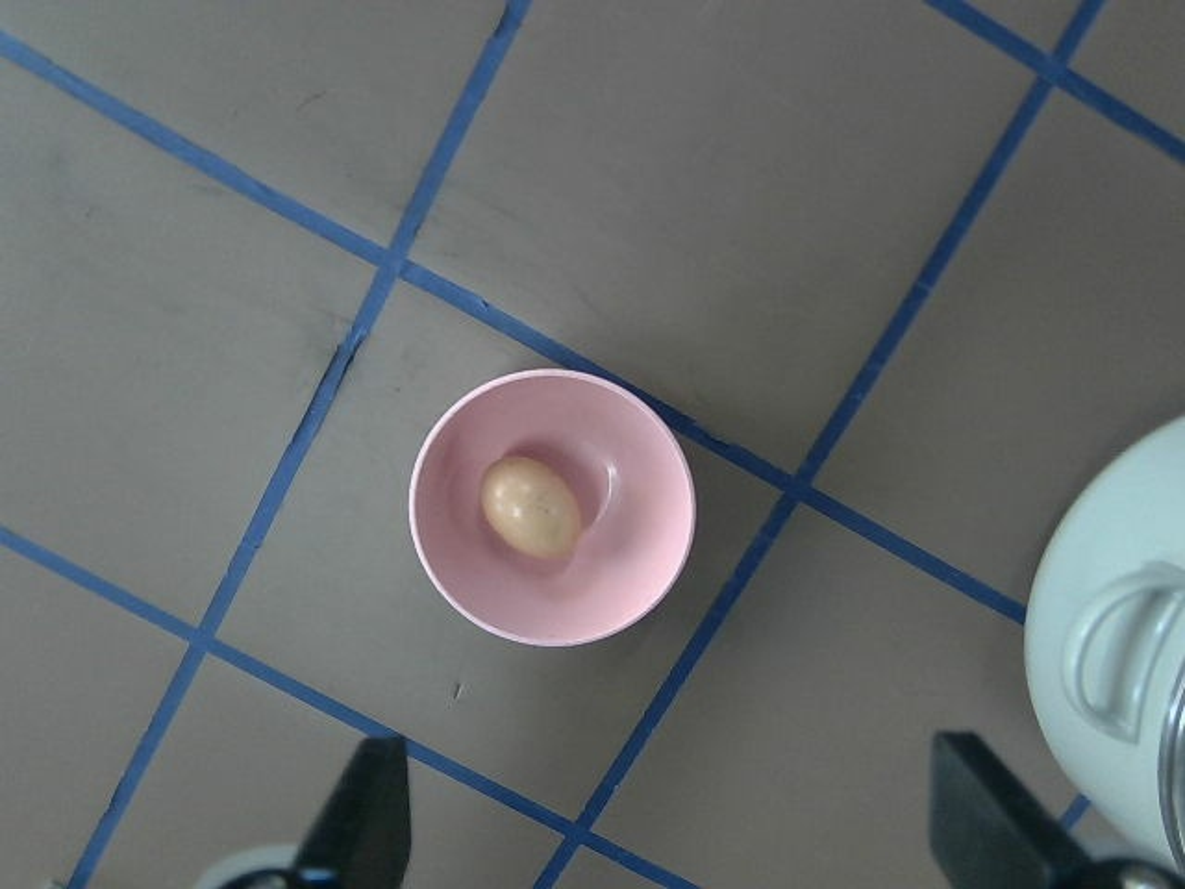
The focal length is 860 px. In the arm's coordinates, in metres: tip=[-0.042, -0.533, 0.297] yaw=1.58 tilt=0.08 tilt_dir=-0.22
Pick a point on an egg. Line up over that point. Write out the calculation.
Egg: pixel (528, 504)
Where the gripper would land: (632, 460)
Gap right in the image ~ -0.052 m
Gap up in the image ~ -0.020 m
Image right, in the arm's axes = (cos(yaw), sin(yaw)) = (cos(1.58), sin(1.58)) = (-0.009, 1.000)
Image up, in the arm's axes = (-sin(yaw), cos(yaw)) = (-1.000, -0.009)
Move = gap right * image right + gap up * image up = -0.052 * (-0.009, 1.000) + (-0.020) * (-1.000, -0.009) = (0.020, -0.052) m
Goal = tip + move = (-0.042, -0.533) + (0.020, -0.052) = (-0.022, -0.585) m
Length of the move = sqrt(0.020**2 + (-0.052)**2) = 0.056 m
Lined up before moving (within 0.02 m)? 0.056 >= 0.02, so no
